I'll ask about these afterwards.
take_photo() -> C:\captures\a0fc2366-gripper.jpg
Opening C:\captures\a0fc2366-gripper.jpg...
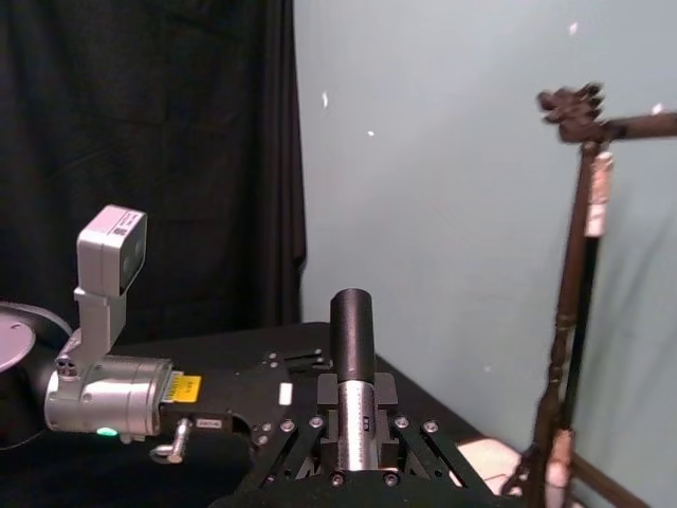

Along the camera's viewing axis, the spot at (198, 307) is 92.3 centimetres out.
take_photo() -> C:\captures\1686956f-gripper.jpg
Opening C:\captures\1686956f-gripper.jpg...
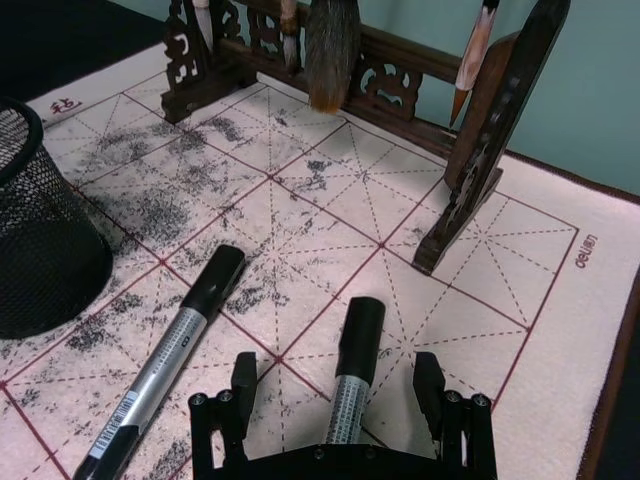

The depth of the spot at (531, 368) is 20.7 centimetres.
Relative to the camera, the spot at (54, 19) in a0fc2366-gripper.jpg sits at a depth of 69.7 centimetres.
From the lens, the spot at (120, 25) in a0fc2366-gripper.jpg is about 74.4 centimetres away.
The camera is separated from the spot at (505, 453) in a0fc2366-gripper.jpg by 46.1 centimetres.
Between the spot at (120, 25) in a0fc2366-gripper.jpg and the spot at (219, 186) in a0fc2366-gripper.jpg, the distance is 33.8 centimetres.
